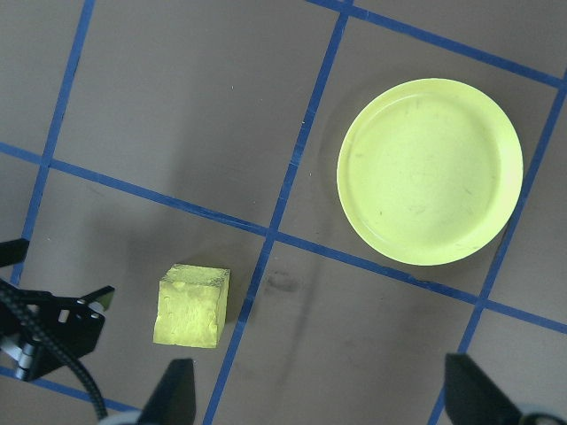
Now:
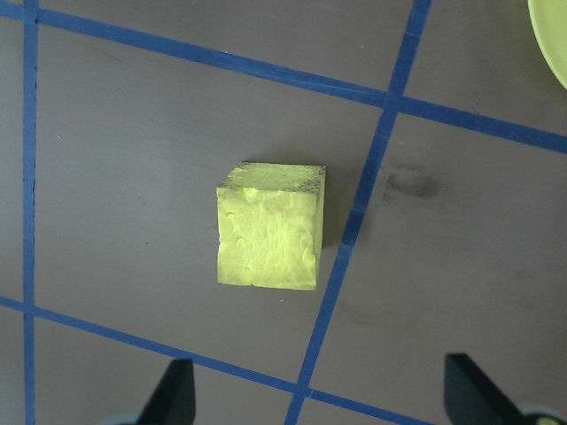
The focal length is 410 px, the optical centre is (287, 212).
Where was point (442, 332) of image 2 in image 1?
[303, 384]
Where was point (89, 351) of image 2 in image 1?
[37, 404]
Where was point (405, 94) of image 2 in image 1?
[278, 230]
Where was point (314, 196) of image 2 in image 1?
[218, 288]
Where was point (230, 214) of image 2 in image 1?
[166, 297]
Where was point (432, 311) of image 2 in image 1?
[296, 369]
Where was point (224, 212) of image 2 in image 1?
[163, 296]
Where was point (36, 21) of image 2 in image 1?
[49, 166]
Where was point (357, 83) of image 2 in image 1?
[251, 222]
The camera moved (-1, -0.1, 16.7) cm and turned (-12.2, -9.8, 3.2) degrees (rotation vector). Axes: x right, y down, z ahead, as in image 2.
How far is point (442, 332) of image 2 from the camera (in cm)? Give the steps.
Same point in image 1: (303, 384)
Lens distortion: small
Without the rotation = (303, 384) rotated by (12.2, 9.8, -3.2) degrees = (378, 288)
Disparity in x = 378 - 442 = -64 px
Pixels from centre = 378 - 287 = 91 px
Depth = (focal length * move right - pixels from centre * move ahead) / disparity = (410 * (-1) - 91 * 16.7) / (-64) = (-410 - 1519.7) / (-64) = -1929.7 / (-64) = 30.2 cm
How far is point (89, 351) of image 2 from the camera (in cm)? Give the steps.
Same point in image 1: (37, 404)
Lens distortion: small
Without the rotation = (37, 404) rotated by (12.2, 9.8, -3.2) degrees = (145, 305)
Disparity in x = 145 - 89 = 56 px
Pixels from centre = 145 - 287 = -142 px
Depth = (focal length * move right - pixels from centre * move ahead) / disparity = (410 * (-1) - (-142) * 16.7) / 56 = (-410 - (-2371.4)) / 56 = 1961.4 / 56 = 35.0 cm
